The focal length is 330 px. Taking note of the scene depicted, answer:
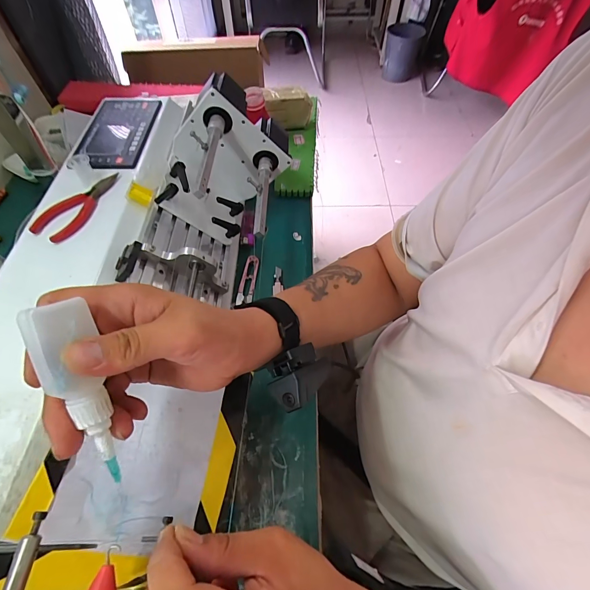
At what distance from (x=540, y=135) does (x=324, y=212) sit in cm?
145.9

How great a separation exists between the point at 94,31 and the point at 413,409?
1.041m

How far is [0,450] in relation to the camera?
26.2 cm

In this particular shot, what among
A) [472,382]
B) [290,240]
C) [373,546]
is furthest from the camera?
[290,240]

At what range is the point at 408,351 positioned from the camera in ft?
1.148

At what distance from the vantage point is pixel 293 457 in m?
0.372

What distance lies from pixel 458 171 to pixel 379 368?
235 mm

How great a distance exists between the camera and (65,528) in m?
0.231

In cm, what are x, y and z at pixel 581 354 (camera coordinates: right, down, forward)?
(16.1, 3.4, 18.4)

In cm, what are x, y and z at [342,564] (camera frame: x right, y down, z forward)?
(4.2, 23.5, 28.6)

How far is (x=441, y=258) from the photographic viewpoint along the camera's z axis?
32.9cm

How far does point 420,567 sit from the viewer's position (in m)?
0.444

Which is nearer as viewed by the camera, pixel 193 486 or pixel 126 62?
pixel 193 486

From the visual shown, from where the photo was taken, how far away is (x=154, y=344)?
198 mm

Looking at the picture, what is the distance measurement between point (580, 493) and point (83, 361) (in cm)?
28.0

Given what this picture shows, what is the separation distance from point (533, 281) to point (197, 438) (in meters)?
0.295

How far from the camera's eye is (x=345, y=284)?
36.5 centimetres

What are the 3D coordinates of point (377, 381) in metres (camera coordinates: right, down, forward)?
(0.102, 0.106, 0.403)

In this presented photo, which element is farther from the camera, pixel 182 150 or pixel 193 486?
pixel 182 150

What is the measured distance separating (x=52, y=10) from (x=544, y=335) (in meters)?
1.085

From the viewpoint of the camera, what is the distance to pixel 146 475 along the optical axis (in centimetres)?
26.8

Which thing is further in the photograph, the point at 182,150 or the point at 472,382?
the point at 182,150

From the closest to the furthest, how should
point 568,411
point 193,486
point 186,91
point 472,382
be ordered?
1. point 568,411
2. point 472,382
3. point 193,486
4. point 186,91
